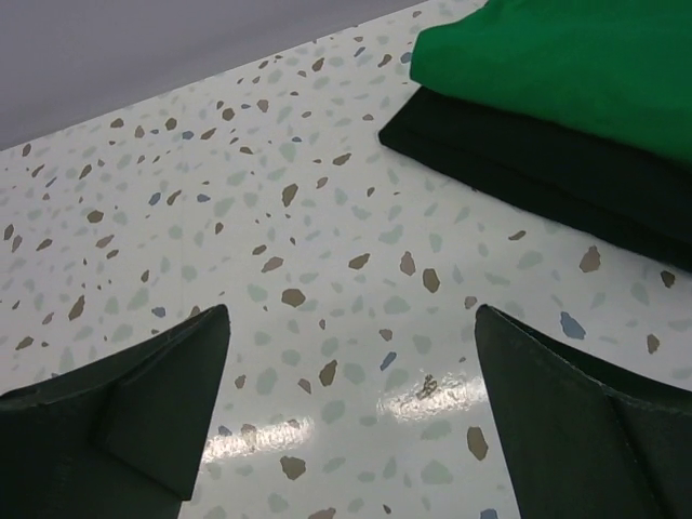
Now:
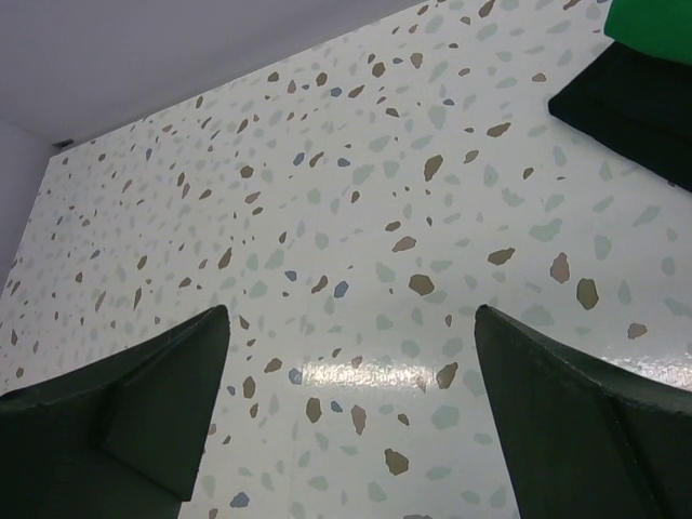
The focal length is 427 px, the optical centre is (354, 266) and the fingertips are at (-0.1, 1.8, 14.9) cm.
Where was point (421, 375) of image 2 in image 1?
[305, 379]
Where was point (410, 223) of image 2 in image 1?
[275, 245]
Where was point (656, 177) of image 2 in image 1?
[464, 186]
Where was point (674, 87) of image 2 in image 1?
[462, 117]
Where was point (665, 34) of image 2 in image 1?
[449, 78]
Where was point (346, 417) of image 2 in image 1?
[236, 438]
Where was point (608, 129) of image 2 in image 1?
[425, 152]
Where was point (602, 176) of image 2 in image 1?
[427, 189]
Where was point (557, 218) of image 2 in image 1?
[399, 225]
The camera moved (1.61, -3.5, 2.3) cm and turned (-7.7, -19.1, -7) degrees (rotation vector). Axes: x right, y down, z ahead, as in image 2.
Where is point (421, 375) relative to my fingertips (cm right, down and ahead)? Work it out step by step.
Same point in image 1: (305, 379)
Lens distortion: small
With the camera's turn undone = (305, 379) rotated by (7.7, 19.1, 7) degrees = (438, 322)
Shift in y = 322 - 375 = -53 px
Pixels from centre = 322 - 266 = 56 px
Depth = (focal length * move down - pixels from centre * move ahead) / shift = (427 * (-3.5) - 56 * 2.3) / (-53) = (-1494.5 - 128.8) / (-53) = -1623.3 / (-53) = 30.6 cm
Right of the camera = (x - centre x) * depth / focal length = (421 - 354) * 30.6 / 427 = 4.8 cm
Down from the camera = (y - centre y) * depth / focal length = (375 - 266) * 30.6 / 427 = 7.8 cm
From the fingertips = (right, down, depth) - fingertips = (4.8, 7.8, 30.6) - (-0.1, 1.8, 14.9) = (4.9, 6.0, 15.7) cm
Would closing now pinch that exact spot? no
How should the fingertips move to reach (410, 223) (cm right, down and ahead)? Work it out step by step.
Same point in image 1: (275, 245)
Lens distortion: small
With the camera's turn undone = (275, 245) rotated by (7.7, 19.1, 7) degrees = (425, 186)
Shift in y = 186 - 223 = -37 px
Pixels from centre = 186 - 266 = -80 px
Depth = (focal length * move down - pixels from centre * move ahead) / shift = (427 * (-3.5) - (-80) * 2.3) / (-37) = (-1494.5 - (-184)) / (-37) = -1310.5 / (-37) = 35.4 cm
Right of the camera = (x - centre x) * depth / focal length = (410 - 354) * 35.4 / 427 = 4.6 cm
Down from the camera = (y - centre y) * depth / focal length = (223 - 266) * 35.4 / 427 = -3.6 cm
From the fingertips = (right, down, depth) - fingertips = (4.6, -3.6, 35.4) - (-0.1, 1.8, 14.9) = (4.7, -5.4, 20.5) cm
Would closing now pinch that exact spot? no
